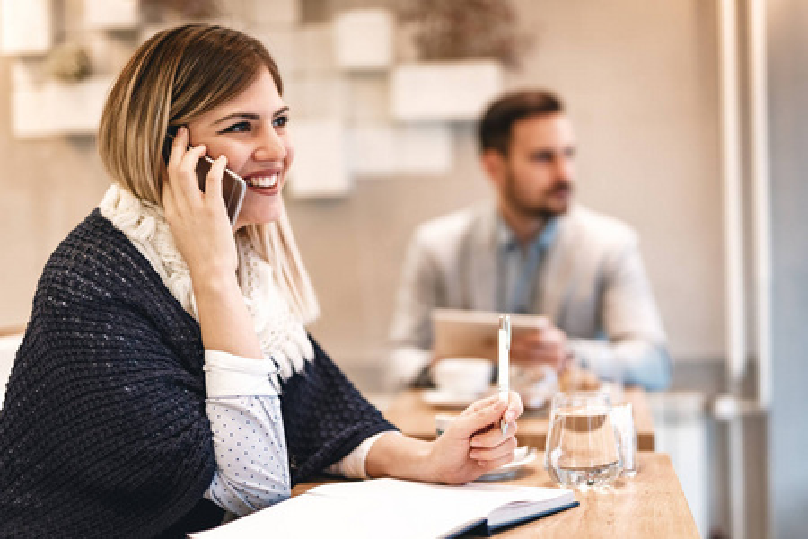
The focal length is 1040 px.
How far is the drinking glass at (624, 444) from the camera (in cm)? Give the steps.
Edge pixels: (621, 403), (632, 476)
True size ≈ 10.4 cm
Apparent size = sqrt((632 - 621)^2 + (476 - 403)^2) = 74 px
Depth = focal length * true size / apparent size = 1040 * 10.4 / 74 = 146.2 cm
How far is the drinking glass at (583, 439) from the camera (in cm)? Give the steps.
Edge pixels: (579, 391), (579, 487)
True size ≈ 13.0 cm
Apparent size = 487 - 391 = 96 px
Depth = focal length * true size / apparent size = 1040 * 13.0 / 96 = 140.8 cm
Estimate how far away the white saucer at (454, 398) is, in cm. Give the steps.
Edge pixels: (421, 393), (478, 399)
True size ≈ 12.9 cm
Apparent size = sqrt((478 - 421)^2 + (399 - 393)^2) = 57 px
Depth = focal length * true size / apparent size = 1040 * 12.9 / 57 = 235.4 cm
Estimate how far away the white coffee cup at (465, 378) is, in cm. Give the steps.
Edge pixels: (430, 371), (492, 375)
True size ≈ 14.1 cm
Apparent size = sqrt((492 - 430)^2 + (375 - 371)^2) = 62 px
Depth = focal length * true size / apparent size = 1040 * 14.1 / 62 = 236.5 cm
